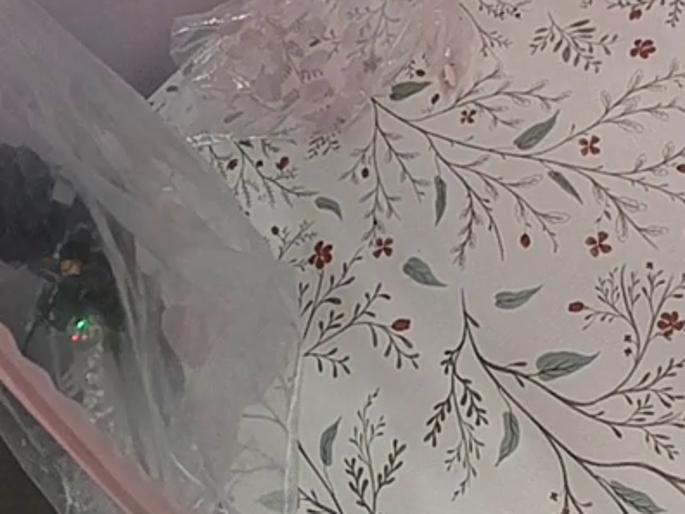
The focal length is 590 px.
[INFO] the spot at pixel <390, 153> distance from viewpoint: 39.5 cm
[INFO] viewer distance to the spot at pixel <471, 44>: 40.1 cm
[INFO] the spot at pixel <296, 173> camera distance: 43.7 cm
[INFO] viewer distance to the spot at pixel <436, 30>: 42.4 cm
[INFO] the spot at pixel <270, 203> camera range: 43.7 cm
